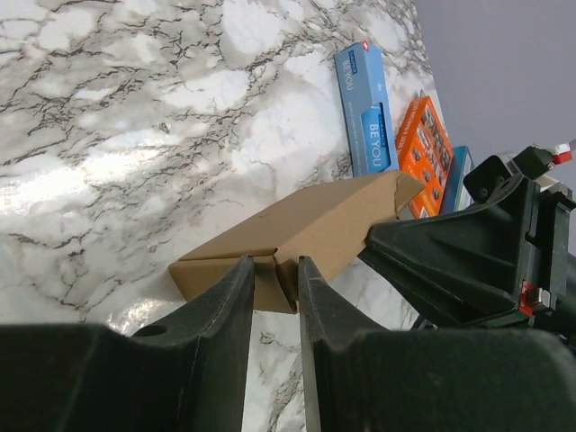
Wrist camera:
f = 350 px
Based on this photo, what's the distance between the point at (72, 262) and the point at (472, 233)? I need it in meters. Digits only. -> 0.218
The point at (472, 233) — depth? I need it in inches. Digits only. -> 8.4
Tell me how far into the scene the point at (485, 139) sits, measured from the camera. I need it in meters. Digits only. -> 0.575
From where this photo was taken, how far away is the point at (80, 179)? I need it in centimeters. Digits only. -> 16.8
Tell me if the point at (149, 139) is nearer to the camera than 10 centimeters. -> no
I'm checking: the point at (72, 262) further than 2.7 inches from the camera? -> yes
